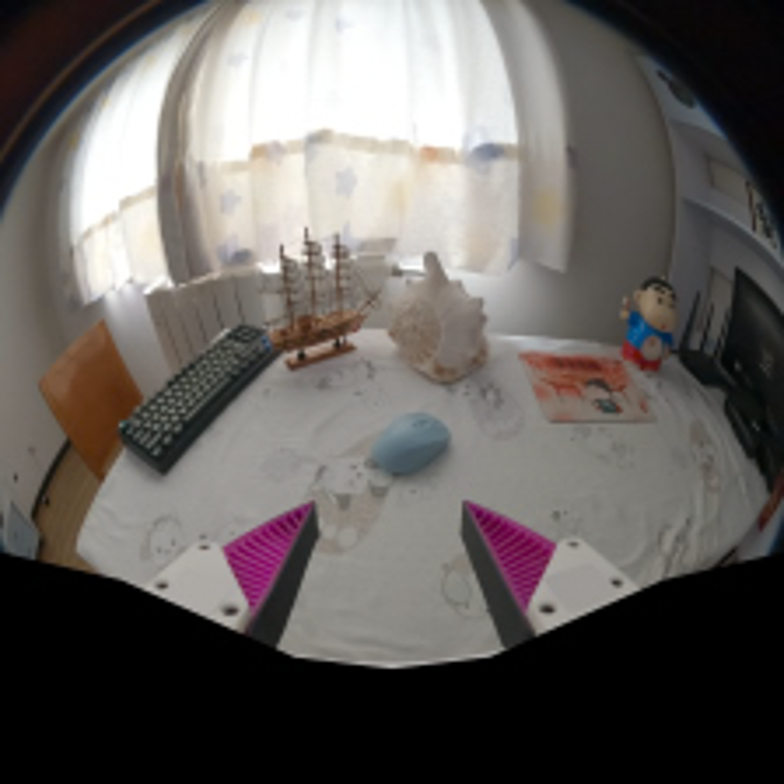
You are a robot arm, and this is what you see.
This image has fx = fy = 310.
Operator: teleop here, will the mouse fit between the pads at 10 centimetres open? True or false?
Robot: true
Operator: Find the depth of the keyboard at pixel [166, 425]. [cm] Roughly is fine. Leave out the unit.
Robot: 34
Operator: I'd like the distance from the camera to the mouse. [cm] Roughly is fine. Leave out the unit.
Robot: 34
Operator: Find the distance between the mouse at pixel [411, 442] and the keyboard at pixel [166, 425]. [cm] Roughly is fine. Leave out the unit.
Robot: 34
